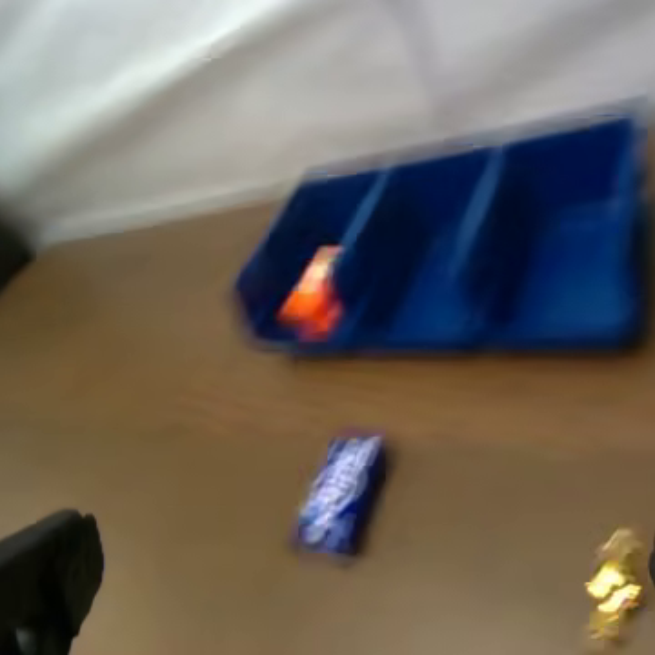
Question: I need to line up with the orange candy seen at <310, 295>. How far sideways?
Answer: left 6.5cm

Question: how far left or right do the fingers have to go to be in line with the blue three-compartment tray seen at <568, 310>
Answer: right 12.3cm

Question: Robot self-check: advance 10cm in gripper direction; still short of the blue three-compartment tray seen at <568, 310>? Reply YES or NO.
Answer: YES

Question: Let me know the depth of the orange candy seen at <310, 295>.
Answer: 47.7cm

